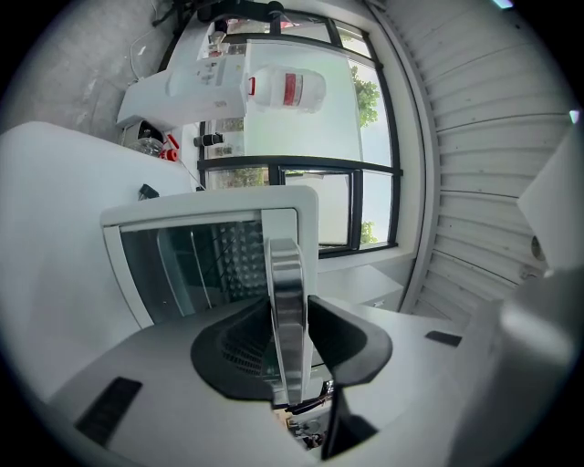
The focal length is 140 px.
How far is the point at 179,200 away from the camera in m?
0.102

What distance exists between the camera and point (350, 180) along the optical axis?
1384 mm

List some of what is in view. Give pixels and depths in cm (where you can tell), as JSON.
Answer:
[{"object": "glass-paned door", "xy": [182, 264]}, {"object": "brushed metal bar handle", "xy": [284, 264]}, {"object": "door handle", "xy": [286, 301], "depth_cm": 8.4}]

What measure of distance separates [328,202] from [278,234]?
141.9cm

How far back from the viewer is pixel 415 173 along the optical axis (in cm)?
124.0

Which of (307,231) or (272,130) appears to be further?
(272,130)

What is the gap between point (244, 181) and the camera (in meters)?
1.231

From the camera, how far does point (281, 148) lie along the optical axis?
3.944 feet

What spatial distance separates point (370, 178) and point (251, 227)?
1.759 meters

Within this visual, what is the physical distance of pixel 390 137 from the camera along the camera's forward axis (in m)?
1.368

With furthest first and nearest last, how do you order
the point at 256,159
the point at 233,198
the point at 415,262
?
the point at 415,262 → the point at 256,159 → the point at 233,198

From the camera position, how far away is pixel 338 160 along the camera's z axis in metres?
1.222

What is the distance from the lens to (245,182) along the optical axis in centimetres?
123.3

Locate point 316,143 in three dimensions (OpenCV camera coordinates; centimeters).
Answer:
(25.2, -87.3, 125.0)

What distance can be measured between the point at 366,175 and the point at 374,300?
4.384ft

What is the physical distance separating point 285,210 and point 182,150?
114.6 centimetres

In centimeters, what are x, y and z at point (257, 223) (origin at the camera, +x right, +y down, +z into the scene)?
(-3.0, -0.6, 12.2)

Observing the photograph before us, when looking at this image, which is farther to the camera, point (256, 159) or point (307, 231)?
point (256, 159)
